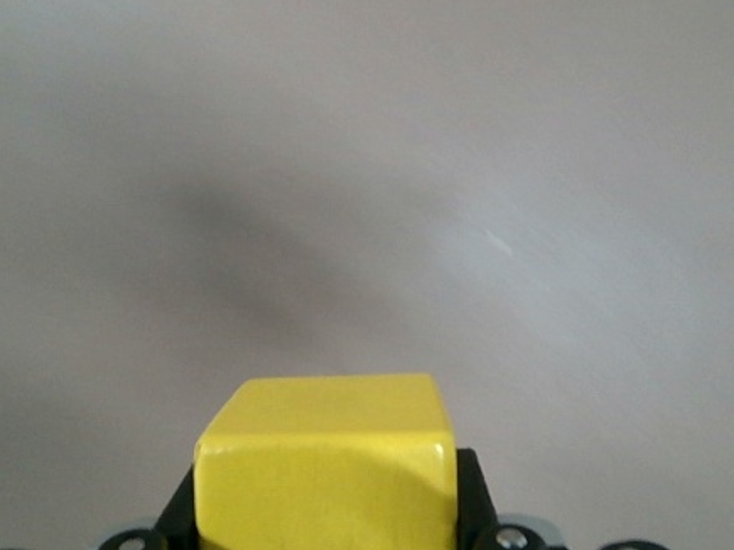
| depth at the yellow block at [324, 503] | 12.8 centimeters |
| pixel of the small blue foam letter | not in this picture |
